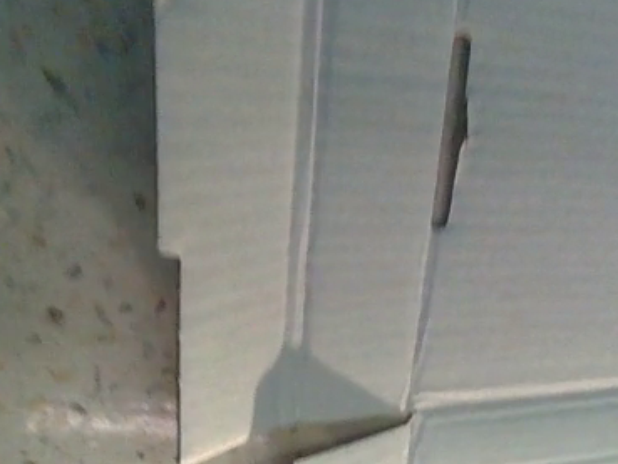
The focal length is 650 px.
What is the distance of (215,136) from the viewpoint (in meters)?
0.123

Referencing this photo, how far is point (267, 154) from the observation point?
0.414 ft

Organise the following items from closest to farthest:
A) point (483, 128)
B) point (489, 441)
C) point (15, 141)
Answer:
point (15, 141)
point (483, 128)
point (489, 441)

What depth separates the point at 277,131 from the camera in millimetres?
125

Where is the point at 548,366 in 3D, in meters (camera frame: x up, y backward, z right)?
(-0.034, -0.158, 0.061)

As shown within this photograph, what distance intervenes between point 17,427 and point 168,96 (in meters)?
0.068

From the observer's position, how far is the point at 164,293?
12.8 cm

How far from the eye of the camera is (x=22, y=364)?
0.124 m

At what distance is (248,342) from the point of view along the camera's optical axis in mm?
134

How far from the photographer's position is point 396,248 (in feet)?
0.453

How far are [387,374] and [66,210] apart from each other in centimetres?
7.4

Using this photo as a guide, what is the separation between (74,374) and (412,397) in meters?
0.073

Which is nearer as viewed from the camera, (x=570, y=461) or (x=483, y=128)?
(x=483, y=128)

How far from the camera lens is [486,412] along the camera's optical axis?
6.15 inches

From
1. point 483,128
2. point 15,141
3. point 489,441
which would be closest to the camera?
point 15,141

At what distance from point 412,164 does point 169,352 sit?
2.42 inches

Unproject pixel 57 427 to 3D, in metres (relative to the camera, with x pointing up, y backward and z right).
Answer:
(-0.038, -0.128, -0.048)

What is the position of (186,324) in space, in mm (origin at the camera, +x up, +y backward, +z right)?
(-18, -130, -24)

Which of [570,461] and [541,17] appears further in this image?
[570,461]

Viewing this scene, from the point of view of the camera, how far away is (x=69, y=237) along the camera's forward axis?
121mm

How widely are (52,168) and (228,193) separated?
0.097 feet

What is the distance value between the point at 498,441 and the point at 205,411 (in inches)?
2.99
